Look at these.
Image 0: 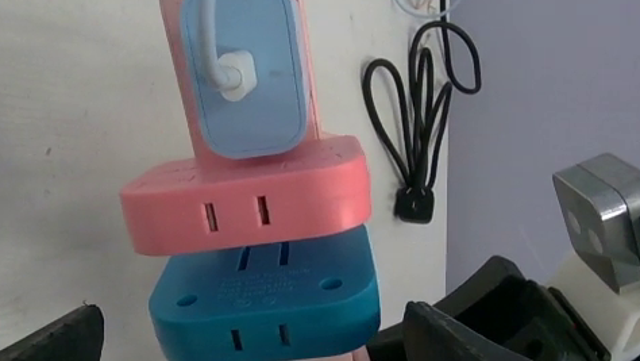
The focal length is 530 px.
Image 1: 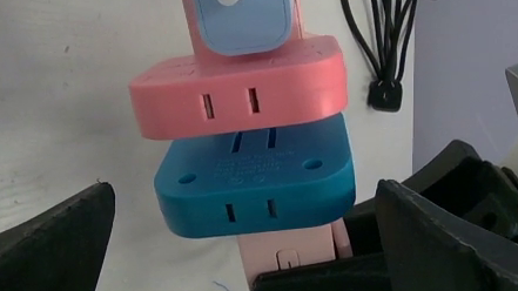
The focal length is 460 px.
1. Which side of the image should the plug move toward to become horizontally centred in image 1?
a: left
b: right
a
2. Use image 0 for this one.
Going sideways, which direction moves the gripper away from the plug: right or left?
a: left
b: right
a
